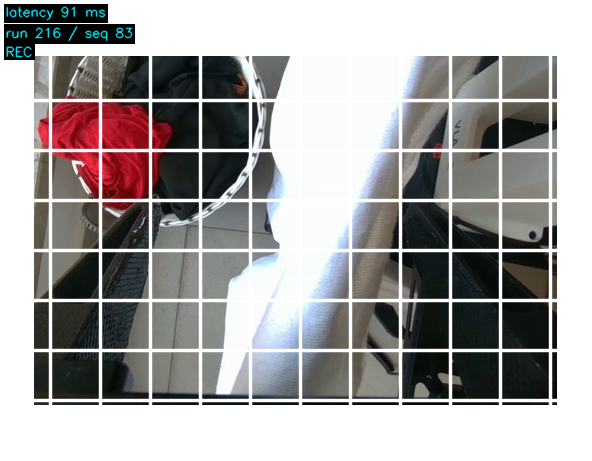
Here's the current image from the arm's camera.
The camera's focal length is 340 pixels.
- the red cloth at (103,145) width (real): 231 millimetres
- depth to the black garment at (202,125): 631 millimetres
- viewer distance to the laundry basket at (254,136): 624 millimetres
